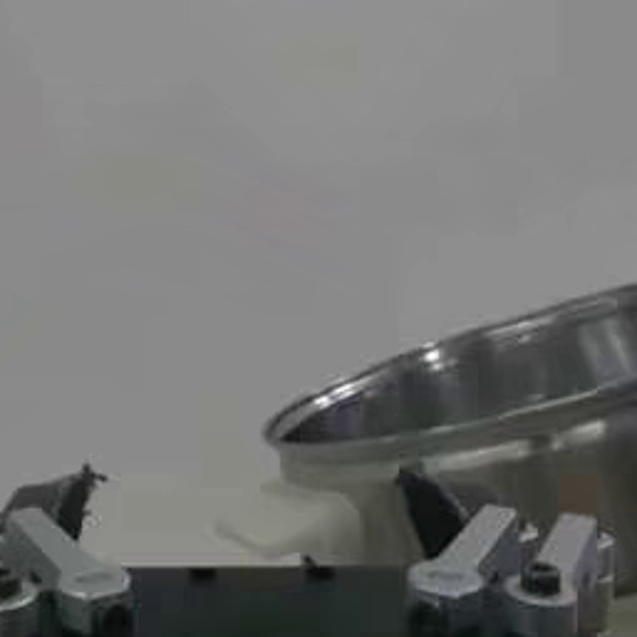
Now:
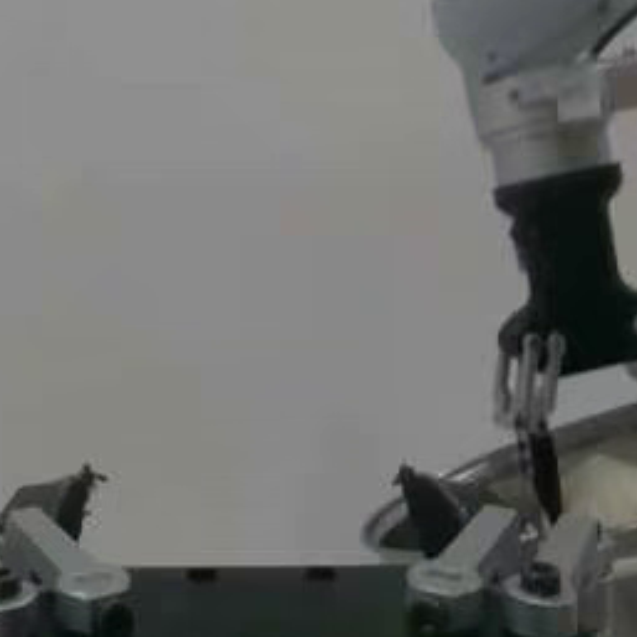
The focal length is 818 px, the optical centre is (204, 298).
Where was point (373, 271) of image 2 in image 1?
[288, 181]
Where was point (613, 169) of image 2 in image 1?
moved
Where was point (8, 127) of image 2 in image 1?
out of view
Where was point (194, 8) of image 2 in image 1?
out of view
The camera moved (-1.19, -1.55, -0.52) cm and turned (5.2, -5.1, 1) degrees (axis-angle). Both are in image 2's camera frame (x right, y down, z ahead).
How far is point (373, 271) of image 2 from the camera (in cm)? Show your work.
In image 1: (288, 181)
Lens distortion: small
With the camera's turn undone = (288, 181) rotated by (-5.2, 5.1, -1) degrees = (360, 253)
Shift in y = 253 − 271 = -18 px
Pixels from centre = 253 − 298 = -45 px
Depth = (focal length × move down − pixels from centre × move ahead) ÷ shift = (818 × (-1.55) − (-45) × (-0.52)) ÷ (-18) = (-1267.9 − 23.4) ÷ (-18) = -1291.3 ÷ (-18) = 71.7 cm
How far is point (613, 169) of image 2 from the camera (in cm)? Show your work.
In image 1: it moved, so can't triangulate
Depth by eye ≈ 40.4 cm
